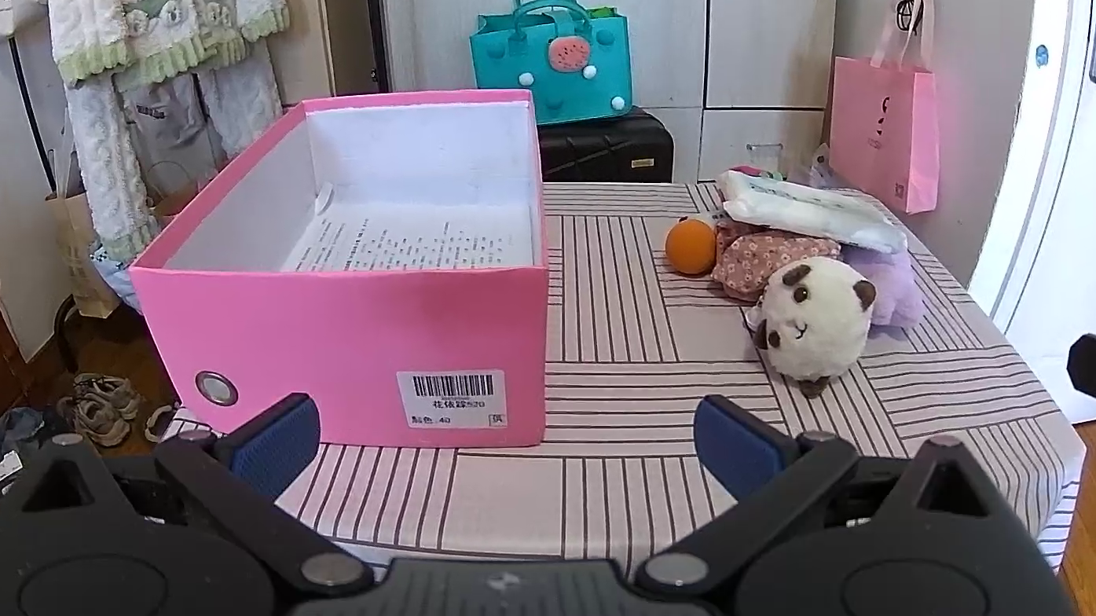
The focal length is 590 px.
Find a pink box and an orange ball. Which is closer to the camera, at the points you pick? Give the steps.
Pink box: at (341, 313), depth: about 24.8 cm
Orange ball: at (690, 247), depth: about 41.0 cm
Depths: 24.8 < 41.0
Closer: pink box
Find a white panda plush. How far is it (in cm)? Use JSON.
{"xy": [816, 325], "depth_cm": 28.4}
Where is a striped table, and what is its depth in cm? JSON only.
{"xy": [616, 486], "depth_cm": 26.7}
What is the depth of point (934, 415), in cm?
27.6
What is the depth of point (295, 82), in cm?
130.6
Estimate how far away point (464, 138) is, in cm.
49.5
